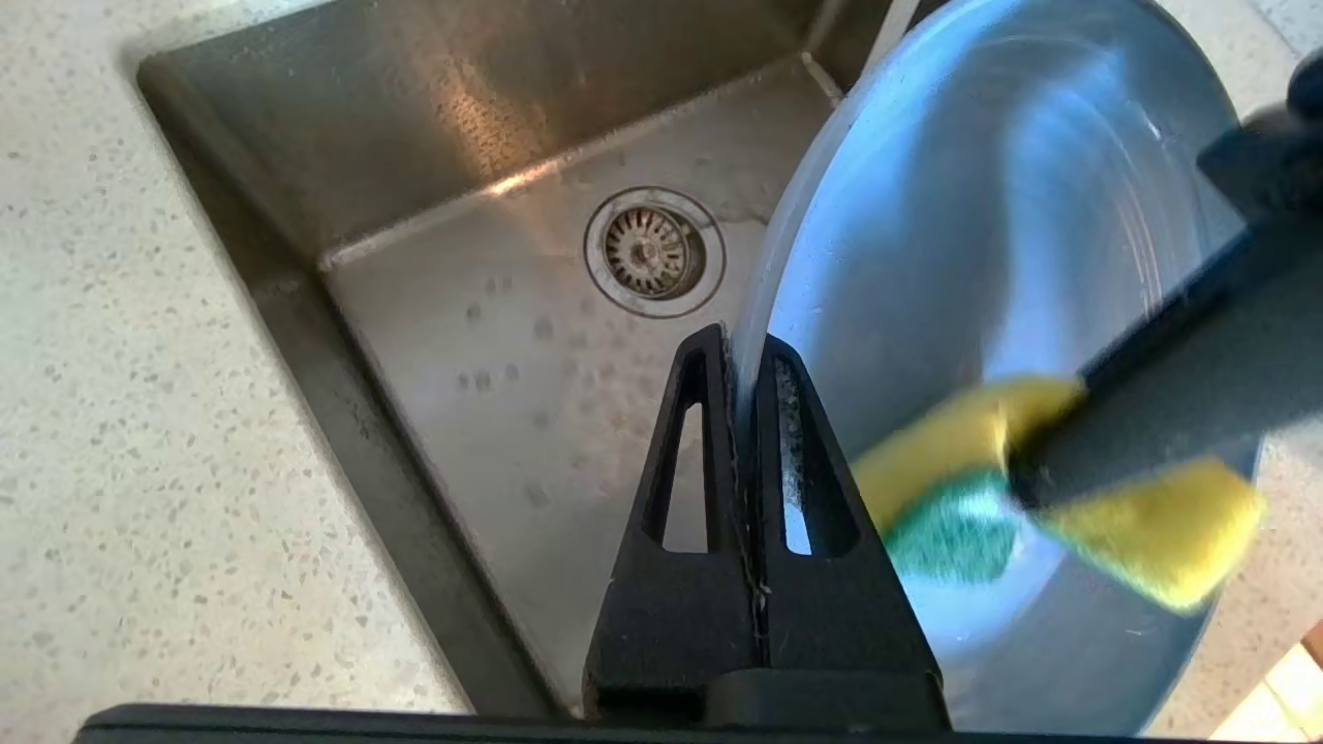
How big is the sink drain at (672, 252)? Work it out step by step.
Physical span ≈ 11.3 cm
Edges: (585, 252), (724, 252)
Span in the image = 724 − 585 = 139 px
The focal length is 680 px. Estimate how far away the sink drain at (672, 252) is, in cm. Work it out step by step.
Distance from the camera = focal length × physical span ÷ span in the image = 680 × 11.3 ÷ 139 = 55.3 cm
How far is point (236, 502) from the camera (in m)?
0.237
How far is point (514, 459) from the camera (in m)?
0.471
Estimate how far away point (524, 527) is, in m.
0.462
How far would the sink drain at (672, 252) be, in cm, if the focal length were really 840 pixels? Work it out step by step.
Distance from the camera = focal length × physical span ÷ span in the image = 840 × 11.3 ÷ 139 = 68.3 cm
